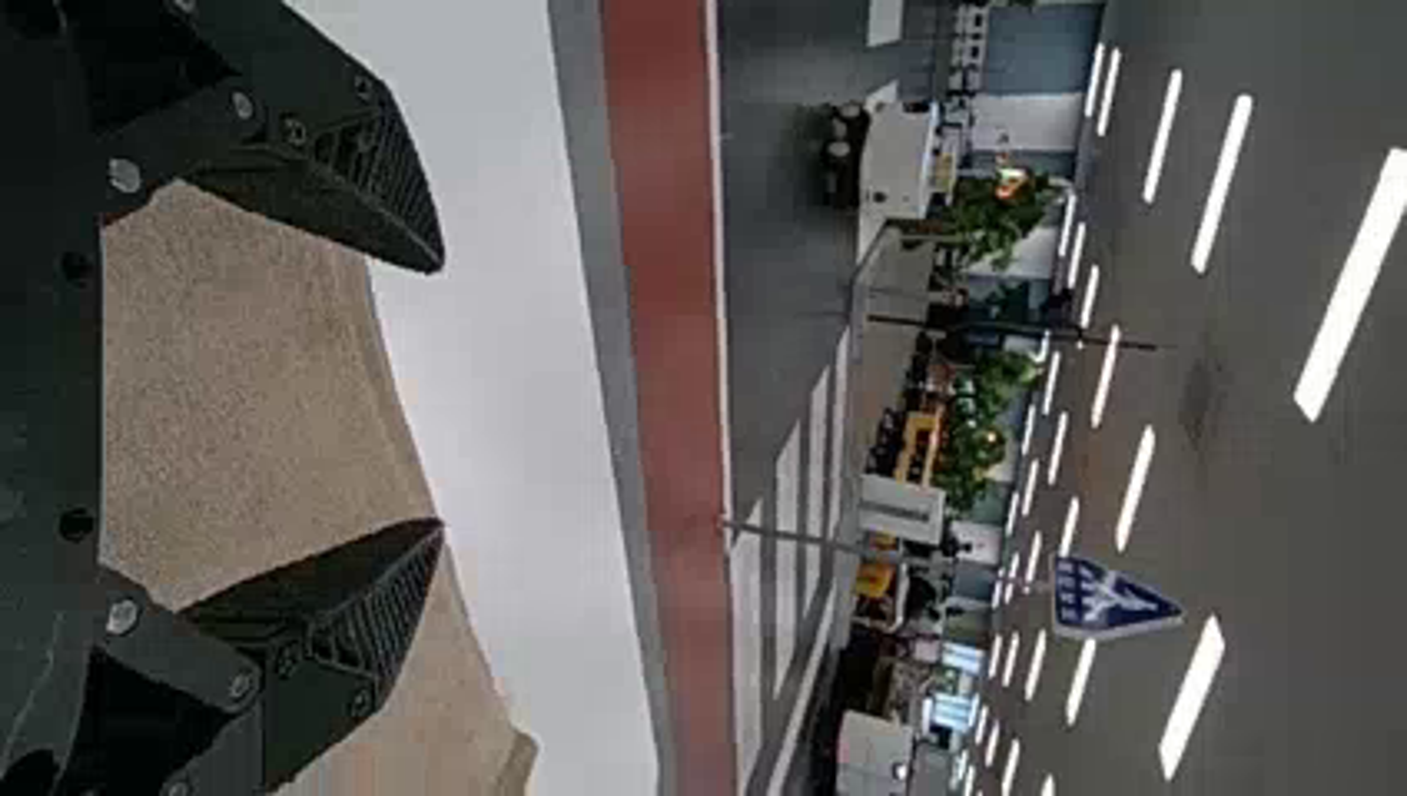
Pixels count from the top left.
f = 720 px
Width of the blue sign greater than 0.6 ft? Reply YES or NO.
YES.

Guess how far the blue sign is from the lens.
9.7 ft.

